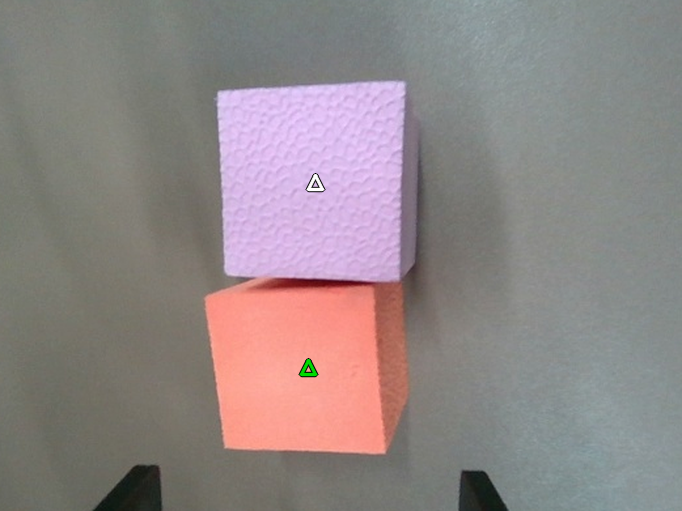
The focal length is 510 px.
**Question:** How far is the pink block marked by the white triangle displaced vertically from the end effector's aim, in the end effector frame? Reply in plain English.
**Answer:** That's 10.1 centimetres up, gripper frame.

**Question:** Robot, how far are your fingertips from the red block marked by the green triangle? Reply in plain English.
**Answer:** Around 4.2 centimetres to the red block marked by the green triangle.

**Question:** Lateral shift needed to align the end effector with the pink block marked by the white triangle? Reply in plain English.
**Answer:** It's 0.2 centimetres right.

